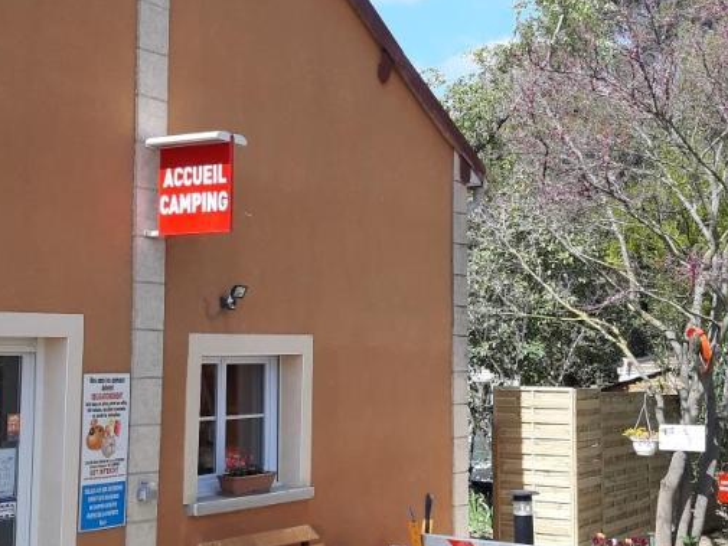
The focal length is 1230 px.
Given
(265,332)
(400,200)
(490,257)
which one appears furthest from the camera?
(490,257)

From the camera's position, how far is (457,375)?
1293 cm

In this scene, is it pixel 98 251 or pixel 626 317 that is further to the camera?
pixel 626 317

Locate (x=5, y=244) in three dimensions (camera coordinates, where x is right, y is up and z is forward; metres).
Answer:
(-2.30, 0.18, 7.76)

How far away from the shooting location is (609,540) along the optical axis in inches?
574

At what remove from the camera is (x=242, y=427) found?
410 inches

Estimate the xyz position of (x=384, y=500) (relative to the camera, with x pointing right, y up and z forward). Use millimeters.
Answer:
(180, -2140, 11685)

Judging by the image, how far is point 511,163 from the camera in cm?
2039

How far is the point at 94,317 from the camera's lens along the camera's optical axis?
8444 millimetres

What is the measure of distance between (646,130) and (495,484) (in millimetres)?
4647

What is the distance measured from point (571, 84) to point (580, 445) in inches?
185

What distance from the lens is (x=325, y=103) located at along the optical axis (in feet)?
36.2

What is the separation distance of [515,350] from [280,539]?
8087mm

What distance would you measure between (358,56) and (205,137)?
3426 mm

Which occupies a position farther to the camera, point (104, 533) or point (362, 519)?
point (362, 519)

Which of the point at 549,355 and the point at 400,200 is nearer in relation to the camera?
the point at 400,200

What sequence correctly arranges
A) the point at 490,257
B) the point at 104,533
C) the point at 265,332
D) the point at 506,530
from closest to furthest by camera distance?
the point at 104,533 → the point at 265,332 → the point at 506,530 → the point at 490,257

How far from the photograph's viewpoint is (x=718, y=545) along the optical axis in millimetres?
14392

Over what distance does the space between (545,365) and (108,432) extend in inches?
399

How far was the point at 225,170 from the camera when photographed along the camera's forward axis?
8.42m

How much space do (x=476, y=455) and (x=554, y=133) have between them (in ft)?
14.2

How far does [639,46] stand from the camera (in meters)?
14.5

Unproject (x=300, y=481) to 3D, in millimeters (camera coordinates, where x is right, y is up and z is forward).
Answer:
(-546, -1775, 10509)
